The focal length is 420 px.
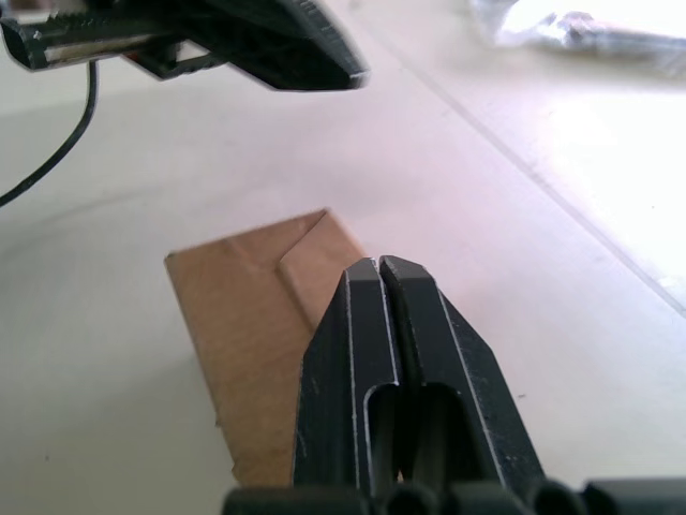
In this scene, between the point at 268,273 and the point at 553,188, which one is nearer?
the point at 268,273

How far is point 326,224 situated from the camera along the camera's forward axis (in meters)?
0.154

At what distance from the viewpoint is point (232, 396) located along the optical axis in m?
0.114

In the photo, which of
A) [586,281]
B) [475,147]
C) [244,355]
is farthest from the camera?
[475,147]

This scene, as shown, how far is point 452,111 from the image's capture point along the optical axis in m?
0.342

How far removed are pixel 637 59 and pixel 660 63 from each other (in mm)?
19

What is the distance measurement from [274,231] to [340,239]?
24 millimetres

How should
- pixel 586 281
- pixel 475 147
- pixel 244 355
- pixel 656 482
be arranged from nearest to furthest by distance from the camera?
pixel 656 482, pixel 244 355, pixel 586 281, pixel 475 147

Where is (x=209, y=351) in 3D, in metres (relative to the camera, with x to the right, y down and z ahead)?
(-0.039, 0.028, 0.123)

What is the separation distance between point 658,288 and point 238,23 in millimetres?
229

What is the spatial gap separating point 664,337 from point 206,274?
204 millimetres

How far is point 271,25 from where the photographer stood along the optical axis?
126mm

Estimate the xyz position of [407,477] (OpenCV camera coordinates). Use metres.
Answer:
(0.010, 0.036, 0.067)

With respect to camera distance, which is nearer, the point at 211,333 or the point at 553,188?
the point at 211,333

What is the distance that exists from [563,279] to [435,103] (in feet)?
0.630

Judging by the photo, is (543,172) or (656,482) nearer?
(656,482)

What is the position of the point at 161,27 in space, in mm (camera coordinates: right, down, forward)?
(-59, -73, 136)

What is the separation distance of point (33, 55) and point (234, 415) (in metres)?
0.111

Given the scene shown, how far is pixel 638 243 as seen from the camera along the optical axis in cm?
23.7

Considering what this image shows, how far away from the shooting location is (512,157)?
299 mm

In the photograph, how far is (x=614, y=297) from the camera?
0.209m

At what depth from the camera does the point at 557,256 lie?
229 millimetres

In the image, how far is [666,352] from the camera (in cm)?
18.9
